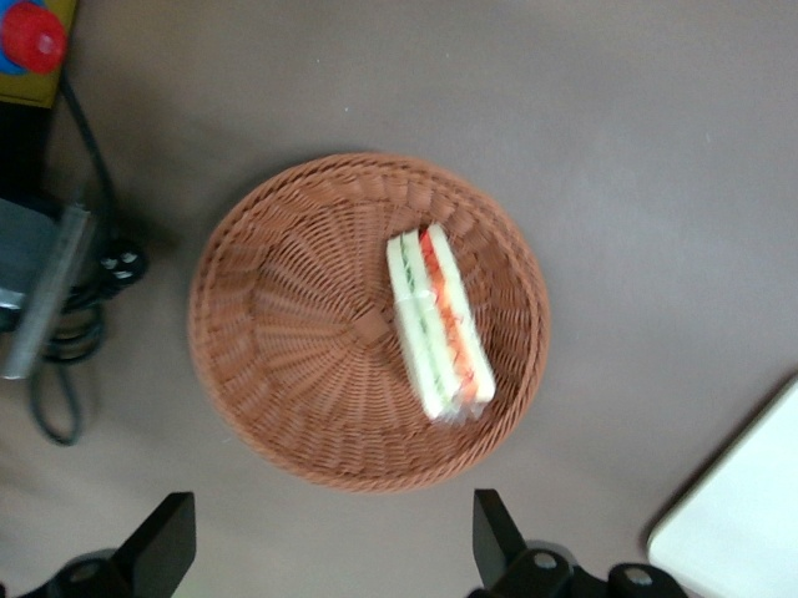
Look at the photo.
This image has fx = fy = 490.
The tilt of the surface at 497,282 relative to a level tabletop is 57 deg.
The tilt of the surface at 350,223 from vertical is 80 deg.
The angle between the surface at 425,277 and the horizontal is 50 deg.
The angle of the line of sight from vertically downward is 16 deg.
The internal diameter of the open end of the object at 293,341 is 0.273 m.
